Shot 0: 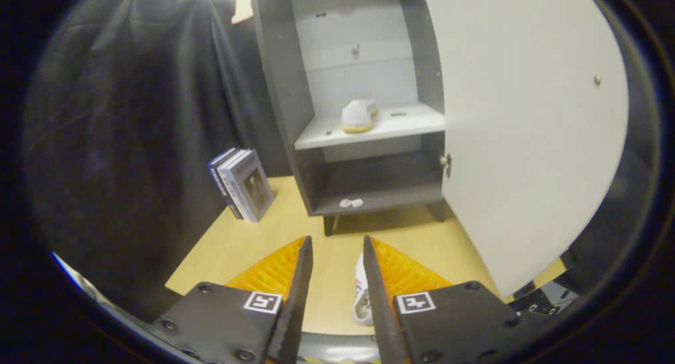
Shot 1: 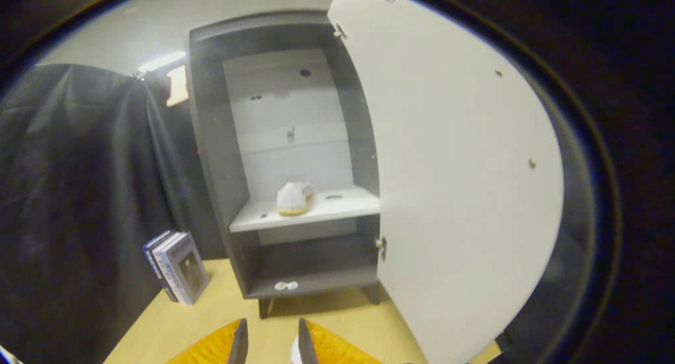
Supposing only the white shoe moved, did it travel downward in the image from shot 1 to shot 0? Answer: no
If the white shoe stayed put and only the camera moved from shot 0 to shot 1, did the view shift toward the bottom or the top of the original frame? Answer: the top
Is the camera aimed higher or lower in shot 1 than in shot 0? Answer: higher
